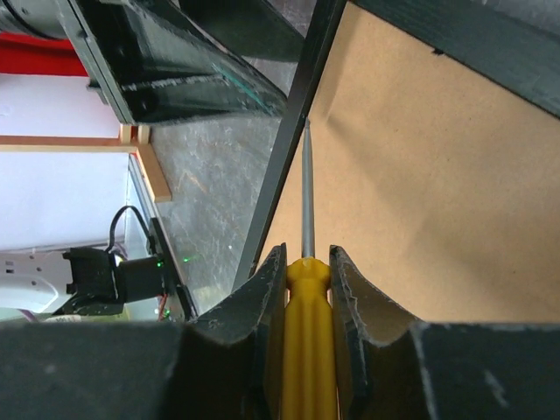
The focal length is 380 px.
Which of point <148, 199> and point <152, 57> is at the front, depth-wise? Tell me briefly.
=> Closer: point <152, 57>
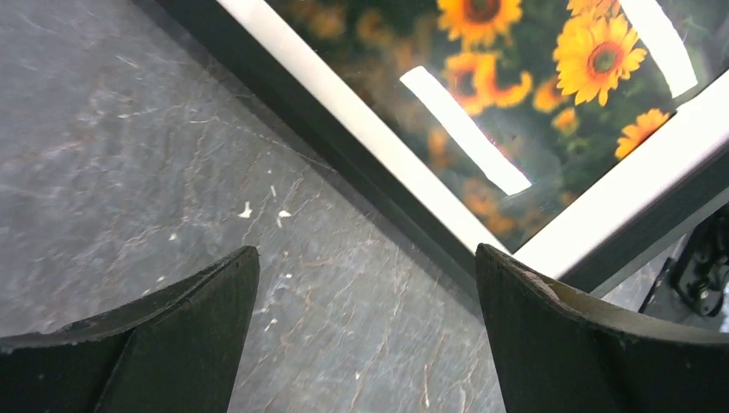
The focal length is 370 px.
Which of point <620, 361> and point <542, 283> is at the front, depth-wise? Tell me briefly.
=> Closer: point <620, 361>
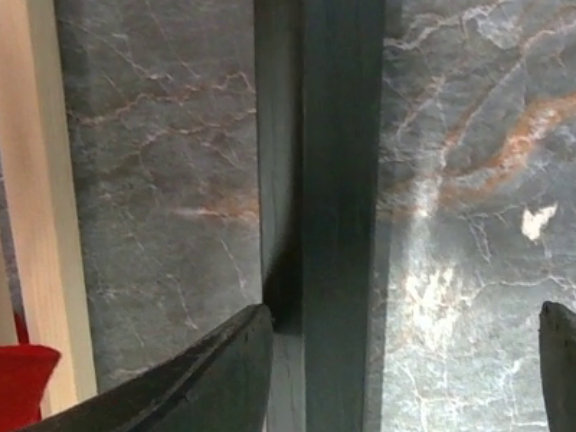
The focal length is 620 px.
Which of point <200, 426> and point <536, 62> is at the front, depth-wise? Tell me briefly.
=> Closer: point <200, 426>
